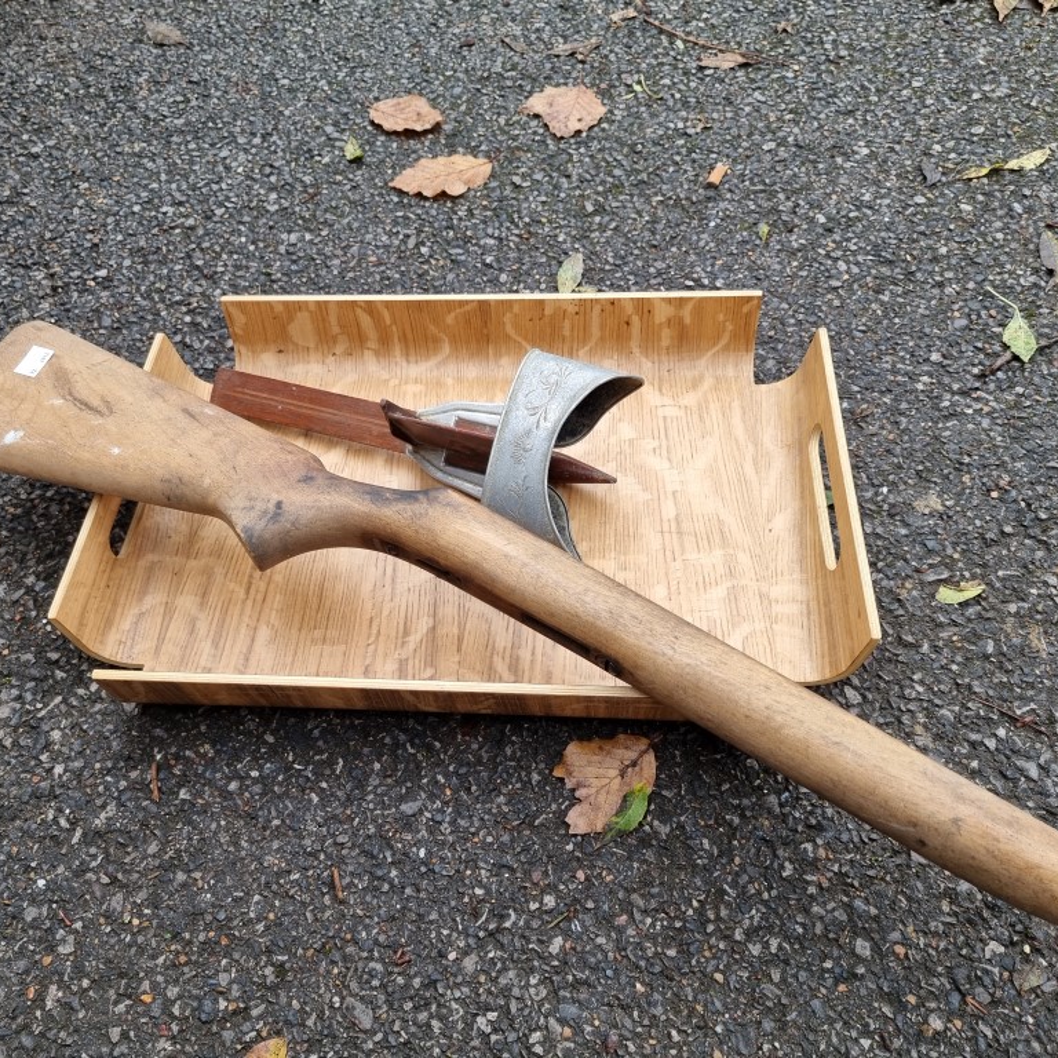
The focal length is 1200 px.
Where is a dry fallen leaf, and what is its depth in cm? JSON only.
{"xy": [444, 175], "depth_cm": 94.3}
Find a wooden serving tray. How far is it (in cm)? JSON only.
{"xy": [423, 633], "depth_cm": 64.7}
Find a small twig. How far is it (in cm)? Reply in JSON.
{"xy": [1011, 353], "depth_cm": 81.7}
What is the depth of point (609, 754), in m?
0.642
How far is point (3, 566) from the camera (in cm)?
73.0
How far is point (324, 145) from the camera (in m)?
0.977
